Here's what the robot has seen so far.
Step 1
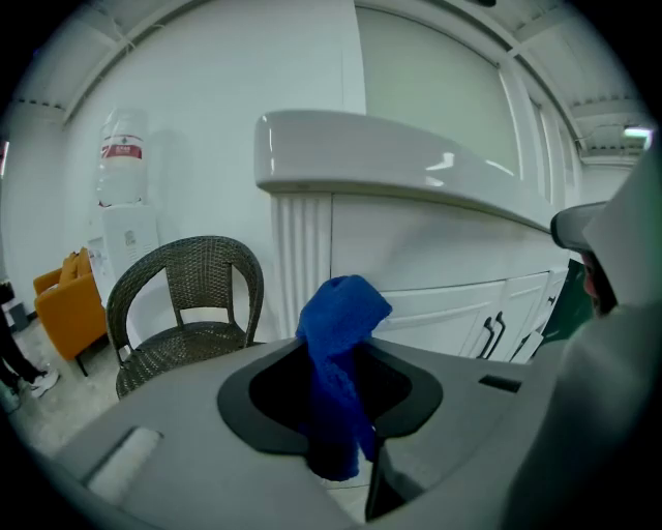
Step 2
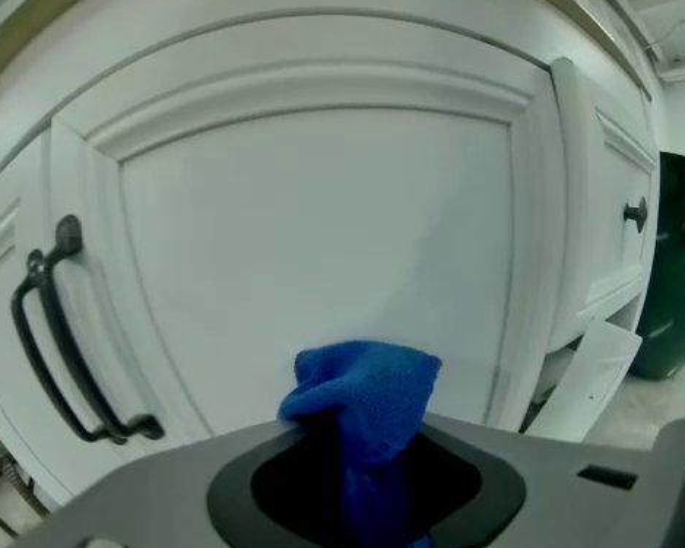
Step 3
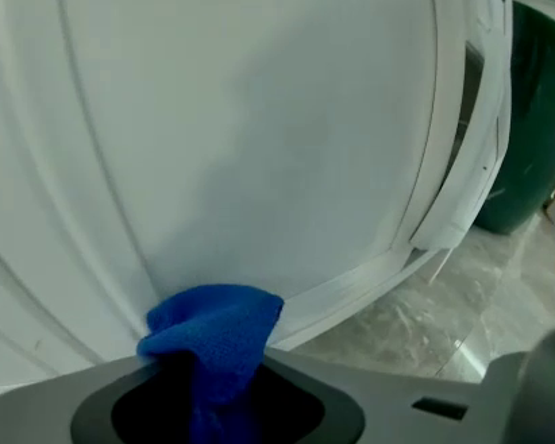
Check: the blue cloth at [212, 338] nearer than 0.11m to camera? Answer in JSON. {"estimate": true}
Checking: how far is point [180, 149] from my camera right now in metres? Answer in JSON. {"estimate_m": 0.06}
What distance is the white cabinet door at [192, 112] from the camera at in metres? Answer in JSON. {"estimate_m": 0.06}
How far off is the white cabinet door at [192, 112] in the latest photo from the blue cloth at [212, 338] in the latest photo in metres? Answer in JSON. {"estimate_m": 0.08}
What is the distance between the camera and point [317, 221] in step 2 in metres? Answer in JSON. {"estimate_m": 0.09}
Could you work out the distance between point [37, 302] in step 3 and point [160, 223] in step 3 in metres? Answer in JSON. {"estimate_m": 0.07}
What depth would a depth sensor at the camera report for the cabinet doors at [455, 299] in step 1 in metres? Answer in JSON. {"estimate_m": 0.17}
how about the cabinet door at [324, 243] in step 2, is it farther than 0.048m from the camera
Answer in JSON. {"estimate": true}
